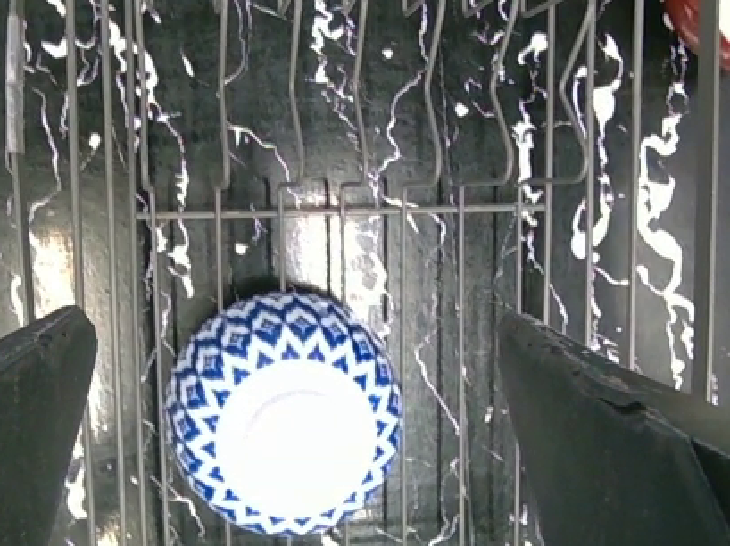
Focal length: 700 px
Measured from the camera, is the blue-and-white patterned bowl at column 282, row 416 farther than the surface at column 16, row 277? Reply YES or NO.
NO
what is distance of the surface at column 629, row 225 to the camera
around 39.6 centimeters
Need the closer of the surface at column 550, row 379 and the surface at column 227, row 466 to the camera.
the surface at column 550, row 379
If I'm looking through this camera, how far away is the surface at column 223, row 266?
around 35.3 centimeters
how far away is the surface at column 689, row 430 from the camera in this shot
around 8.8 centimeters
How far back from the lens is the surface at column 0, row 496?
around 10.0 centimeters
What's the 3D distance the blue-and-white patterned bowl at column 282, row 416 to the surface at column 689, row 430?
around 21.7 centimeters
